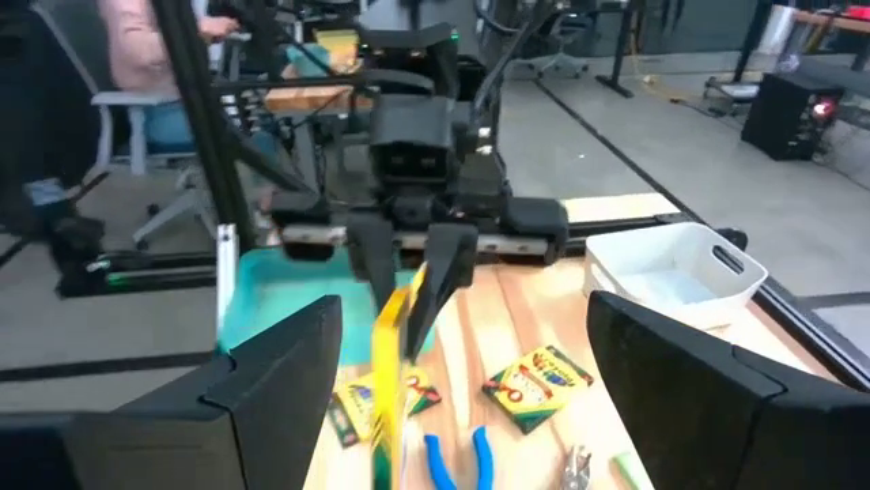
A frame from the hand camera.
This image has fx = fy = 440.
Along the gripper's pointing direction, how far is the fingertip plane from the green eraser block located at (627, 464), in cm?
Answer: ~23.2 cm
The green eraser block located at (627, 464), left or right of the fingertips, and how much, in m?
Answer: Right by 0.181 m
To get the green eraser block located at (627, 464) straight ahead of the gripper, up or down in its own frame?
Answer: Down
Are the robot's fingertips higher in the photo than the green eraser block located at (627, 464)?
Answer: Yes
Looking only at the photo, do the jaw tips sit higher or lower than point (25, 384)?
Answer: Higher
